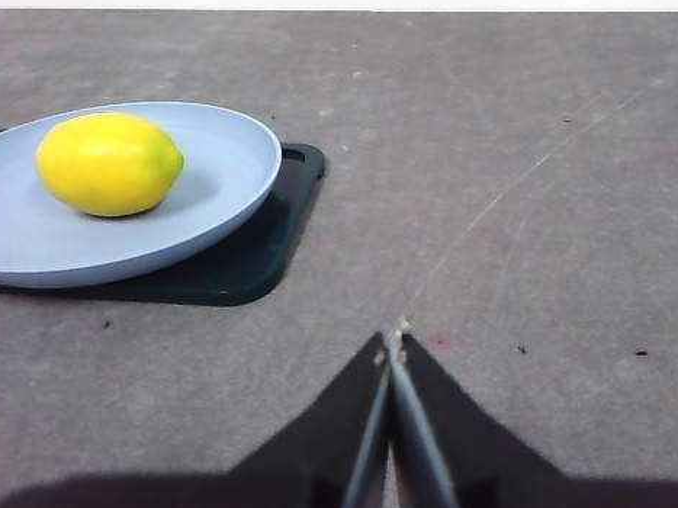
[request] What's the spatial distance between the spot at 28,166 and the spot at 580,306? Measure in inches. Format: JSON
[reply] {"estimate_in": 13.4}
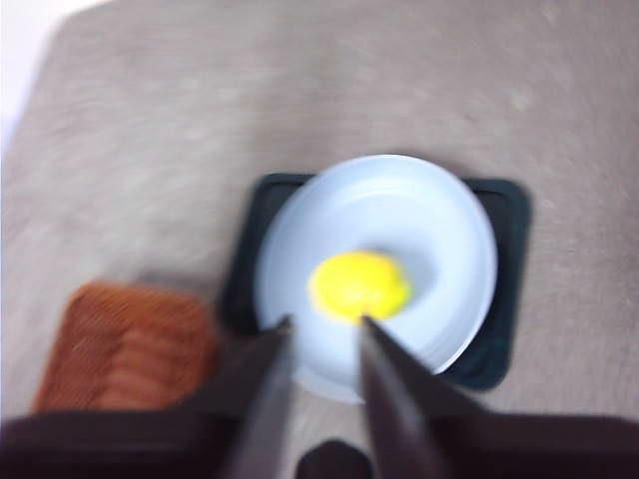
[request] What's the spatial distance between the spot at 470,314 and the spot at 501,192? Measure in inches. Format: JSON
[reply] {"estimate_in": 3.9}
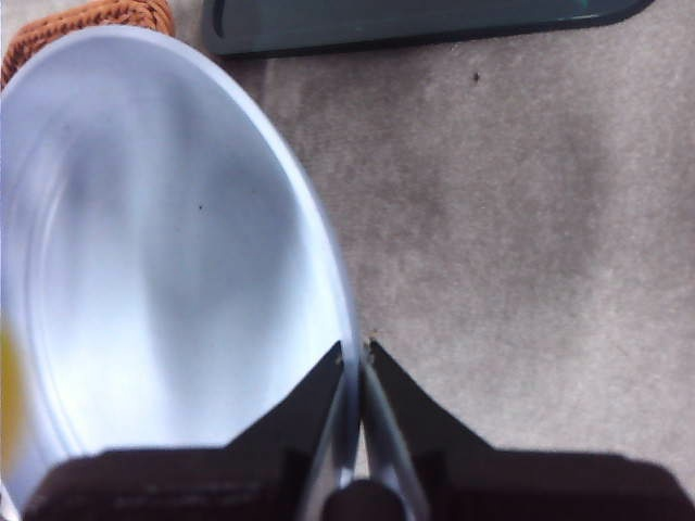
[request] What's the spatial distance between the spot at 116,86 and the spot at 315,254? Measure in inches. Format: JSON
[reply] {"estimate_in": 3.5}
